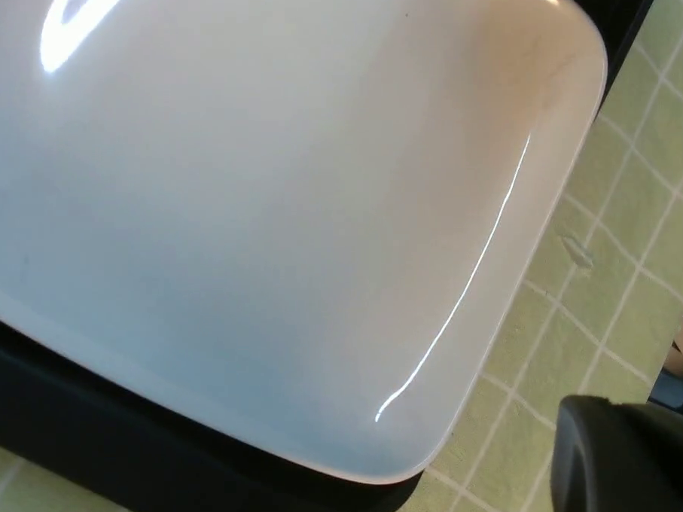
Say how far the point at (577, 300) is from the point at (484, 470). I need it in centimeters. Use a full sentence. The real-world distance between the point at (577, 300) and the point at (484, 470) is approximately 9.2 centimetres.
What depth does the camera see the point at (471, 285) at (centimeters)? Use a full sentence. Measured from the camera, the point at (471, 285) is 29.2 centimetres away.
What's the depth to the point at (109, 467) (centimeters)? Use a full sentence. The camera depth at the point at (109, 467) is 22.7 centimetres.
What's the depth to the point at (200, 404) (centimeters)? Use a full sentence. The point at (200, 404) has a depth from the camera of 24.4 centimetres.
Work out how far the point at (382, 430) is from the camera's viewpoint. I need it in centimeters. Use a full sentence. The distance from the camera to the point at (382, 430) comes out to 26.6 centimetres.
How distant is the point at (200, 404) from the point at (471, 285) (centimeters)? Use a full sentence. The distance separating the point at (471, 285) and the point at (200, 404) is roughly 12.4 centimetres.
